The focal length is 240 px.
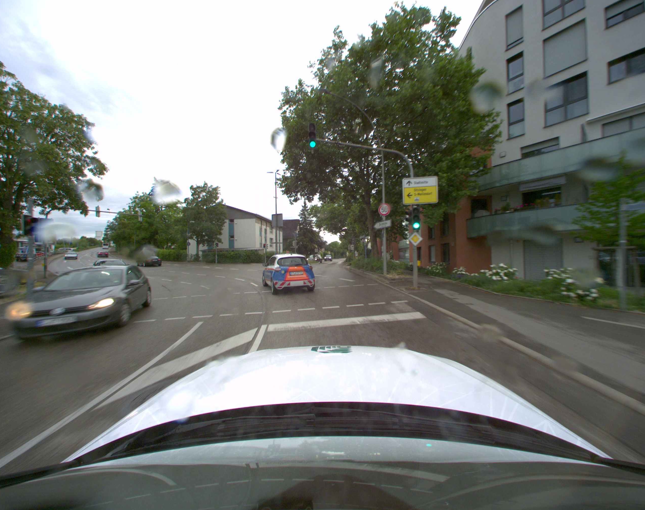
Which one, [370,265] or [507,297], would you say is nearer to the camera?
[507,297]

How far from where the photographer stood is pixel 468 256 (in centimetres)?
1642

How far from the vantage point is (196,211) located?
119 feet

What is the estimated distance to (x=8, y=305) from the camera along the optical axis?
8552 millimetres

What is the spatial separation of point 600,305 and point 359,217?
15.5 metres

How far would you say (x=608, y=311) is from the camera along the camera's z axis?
5.75 metres

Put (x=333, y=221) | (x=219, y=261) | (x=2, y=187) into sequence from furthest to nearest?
(x=333, y=221)
(x=219, y=261)
(x=2, y=187)

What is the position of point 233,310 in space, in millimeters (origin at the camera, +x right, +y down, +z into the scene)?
(-2512, 1551, 6950)

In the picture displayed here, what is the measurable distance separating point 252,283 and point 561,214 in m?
16.1

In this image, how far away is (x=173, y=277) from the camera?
59.8 feet

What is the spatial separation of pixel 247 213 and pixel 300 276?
3731 centimetres

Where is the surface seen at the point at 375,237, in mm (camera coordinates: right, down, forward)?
(4670, -1479, 21324)

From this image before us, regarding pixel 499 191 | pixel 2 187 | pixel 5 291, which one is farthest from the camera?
pixel 2 187

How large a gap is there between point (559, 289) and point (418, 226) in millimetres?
19799

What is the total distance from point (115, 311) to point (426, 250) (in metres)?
23.1

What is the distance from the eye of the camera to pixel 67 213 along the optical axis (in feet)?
80.2

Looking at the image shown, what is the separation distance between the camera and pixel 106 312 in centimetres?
573

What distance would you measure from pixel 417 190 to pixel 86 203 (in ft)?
93.9

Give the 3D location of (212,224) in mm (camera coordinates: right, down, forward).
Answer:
(-18100, -4951, 40561)

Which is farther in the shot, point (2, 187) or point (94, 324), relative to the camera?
point (2, 187)

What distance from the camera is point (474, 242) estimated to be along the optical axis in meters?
16.4

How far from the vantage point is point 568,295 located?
6.86 meters

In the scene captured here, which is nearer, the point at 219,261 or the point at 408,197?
the point at 408,197
